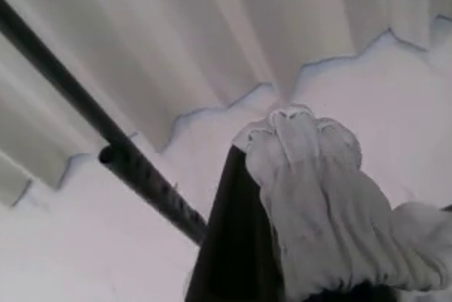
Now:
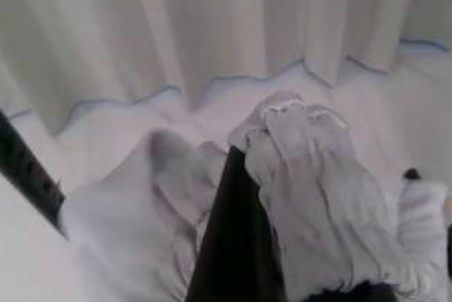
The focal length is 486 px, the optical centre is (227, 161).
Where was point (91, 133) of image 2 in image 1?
[194, 143]
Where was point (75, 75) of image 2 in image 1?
[170, 91]
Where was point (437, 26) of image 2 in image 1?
out of view
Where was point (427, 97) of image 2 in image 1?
out of view
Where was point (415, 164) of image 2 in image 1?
out of view
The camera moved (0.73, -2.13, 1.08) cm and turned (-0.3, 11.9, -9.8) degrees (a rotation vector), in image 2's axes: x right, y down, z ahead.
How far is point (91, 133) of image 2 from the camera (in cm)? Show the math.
Match in image 1: (194, 143)
Lens distortion: small
Without the rotation = (194, 143) rotated by (0.3, -11.9, 9.8) degrees = (94, 125)
Disparity in y = 125 - 133 = -8 px, too small to triangulate
Depth by eye ≈ 142.5 cm
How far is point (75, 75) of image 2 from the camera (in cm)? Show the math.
Match in image 1: (170, 91)
Lens distortion: small
Without the rotation = (170, 91) rotated by (0.3, -11.9, 9.8) degrees = (78, 67)
Disparity in y = 67 - 75 = -8 px, too small to triangulate
Depth by eye ≈ 139.4 cm
